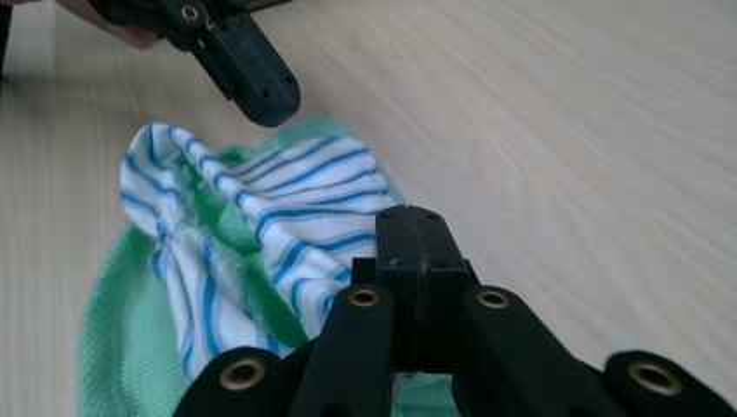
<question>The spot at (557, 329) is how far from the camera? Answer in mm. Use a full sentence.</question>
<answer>Relative to the camera, the spot at (557, 329) sits at a depth of 154 millimeters.</answer>
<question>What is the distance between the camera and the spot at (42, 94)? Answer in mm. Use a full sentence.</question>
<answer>The spot at (42, 94) has a depth from the camera of 267 millimeters.</answer>
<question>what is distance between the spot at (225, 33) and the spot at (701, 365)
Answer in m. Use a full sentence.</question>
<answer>The spot at (701, 365) lies at a distance from the spot at (225, 33) of about 0.219 meters.</answer>
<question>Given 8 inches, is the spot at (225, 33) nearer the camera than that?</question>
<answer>yes</answer>
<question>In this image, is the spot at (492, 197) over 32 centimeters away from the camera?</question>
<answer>no</answer>
